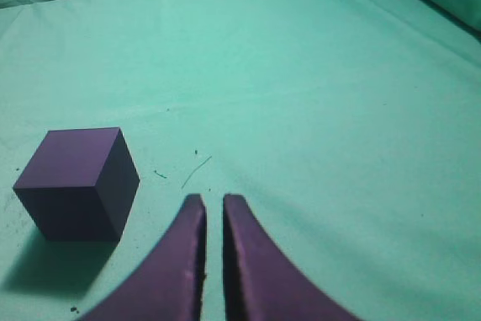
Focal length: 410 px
> Hey, how wide's the cube block? No need to be exact. Don't use digits.
nine centimetres
> If I'm looking through this camera, how far away is the cube block? No need to be exact. Don't use digits.
twenty-five centimetres
